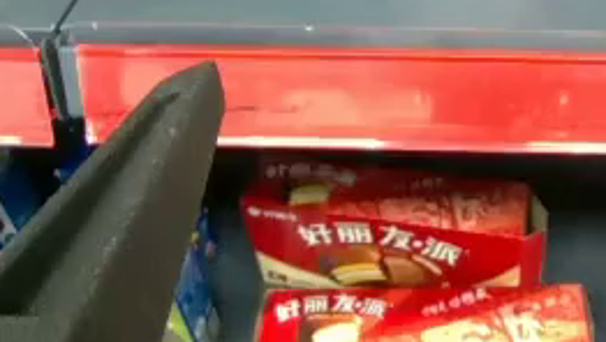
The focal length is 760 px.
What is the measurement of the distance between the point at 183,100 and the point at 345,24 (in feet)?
0.679

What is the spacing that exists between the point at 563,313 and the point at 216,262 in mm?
323

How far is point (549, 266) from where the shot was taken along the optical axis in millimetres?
666

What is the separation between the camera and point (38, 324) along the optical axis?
0.275 feet

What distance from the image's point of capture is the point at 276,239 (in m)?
0.645

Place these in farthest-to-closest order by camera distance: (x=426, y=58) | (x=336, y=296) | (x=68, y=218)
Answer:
1. (x=336, y=296)
2. (x=426, y=58)
3. (x=68, y=218)

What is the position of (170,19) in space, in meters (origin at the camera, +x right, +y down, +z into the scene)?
(-0.053, -0.063, 0.329)

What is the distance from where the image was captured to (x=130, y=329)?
9.6 cm

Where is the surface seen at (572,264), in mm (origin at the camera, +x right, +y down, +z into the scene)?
(239, 85, 663)

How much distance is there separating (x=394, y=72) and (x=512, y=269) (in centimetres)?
31.8

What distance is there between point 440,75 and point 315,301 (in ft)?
0.935

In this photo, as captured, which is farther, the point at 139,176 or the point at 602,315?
the point at 602,315

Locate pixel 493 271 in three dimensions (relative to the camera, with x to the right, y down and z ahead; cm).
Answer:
(14.6, 7.8, 58.3)

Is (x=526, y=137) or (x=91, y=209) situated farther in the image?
(x=526, y=137)

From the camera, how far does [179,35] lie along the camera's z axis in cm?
32.3

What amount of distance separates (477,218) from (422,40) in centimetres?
28.2

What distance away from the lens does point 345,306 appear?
1.787 ft

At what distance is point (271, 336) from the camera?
1.789ft

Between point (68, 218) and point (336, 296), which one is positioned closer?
point (68, 218)

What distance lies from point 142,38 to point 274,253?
0.357m

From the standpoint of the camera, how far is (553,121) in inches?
11.77

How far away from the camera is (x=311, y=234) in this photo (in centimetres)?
62.6

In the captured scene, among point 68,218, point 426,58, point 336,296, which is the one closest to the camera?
point 68,218
